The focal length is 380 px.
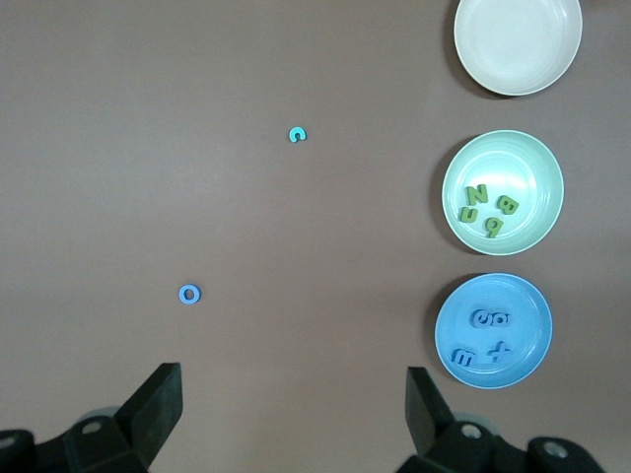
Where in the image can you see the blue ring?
(189,293)

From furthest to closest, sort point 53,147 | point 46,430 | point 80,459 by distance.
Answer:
point 46,430
point 53,147
point 80,459

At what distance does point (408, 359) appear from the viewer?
65.1cm

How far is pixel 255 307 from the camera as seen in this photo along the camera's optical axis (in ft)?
2.08

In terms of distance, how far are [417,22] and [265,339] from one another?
56.6 cm

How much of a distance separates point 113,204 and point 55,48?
0.25 m

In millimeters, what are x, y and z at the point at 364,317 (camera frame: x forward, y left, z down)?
(641, -77, 129)

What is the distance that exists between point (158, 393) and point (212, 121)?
21.21 inches

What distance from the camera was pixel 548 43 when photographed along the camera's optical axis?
1.975 feet

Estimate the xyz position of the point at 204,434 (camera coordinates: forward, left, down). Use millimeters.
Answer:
(652, 196, 333)

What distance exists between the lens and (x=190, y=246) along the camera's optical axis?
24.36 inches

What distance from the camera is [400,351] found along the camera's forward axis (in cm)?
64.9

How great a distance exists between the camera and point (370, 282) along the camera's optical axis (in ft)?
2.08

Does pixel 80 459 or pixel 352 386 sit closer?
pixel 80 459

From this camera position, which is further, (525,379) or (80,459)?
(525,379)

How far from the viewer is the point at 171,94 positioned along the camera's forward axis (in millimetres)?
594

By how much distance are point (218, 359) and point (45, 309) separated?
0.960 ft

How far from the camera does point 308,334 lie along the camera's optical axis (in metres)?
0.64
